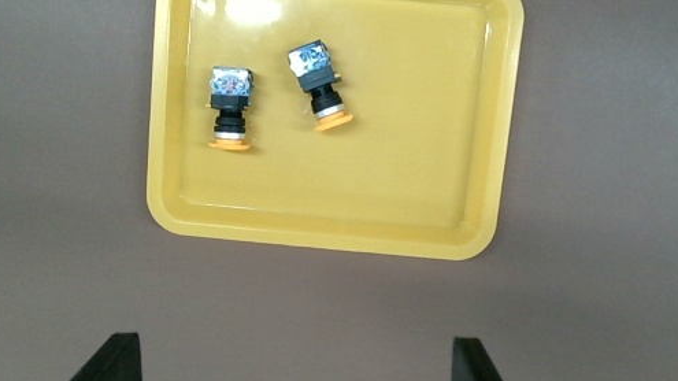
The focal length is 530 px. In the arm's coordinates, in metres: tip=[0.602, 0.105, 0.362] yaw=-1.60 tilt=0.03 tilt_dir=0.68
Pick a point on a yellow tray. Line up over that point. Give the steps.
Yellow tray: pixel (404, 180)
Where the gripper would land: (328, 180)
Error right in the picture ≈ 0.076 m
Error up in the picture ≈ -0.001 m
Picture right, in the arm's axes = (cos(yaw), sin(yaw)) = (cos(-1.60), sin(-1.60)) = (-0.029, -1.000)
Picture up, in the arm's axes = (-sin(yaw), cos(yaw)) = (1.000, -0.029)
Move = error right × picture right + error up × picture up = 0.076 × (-0.029, -1.000) + (-0.001) × (1.000, -0.029) = (-0.003, -0.076) m
Target = tip + move = (0.602, 0.105) + (-0.003, -0.076) = (0.599, 0.029) m
Distance to move = √((-0.003)² + (-0.076)²) = 0.076 m
Lined up already (within 0.02 m)? 0.076 ≥ 0.02, so no
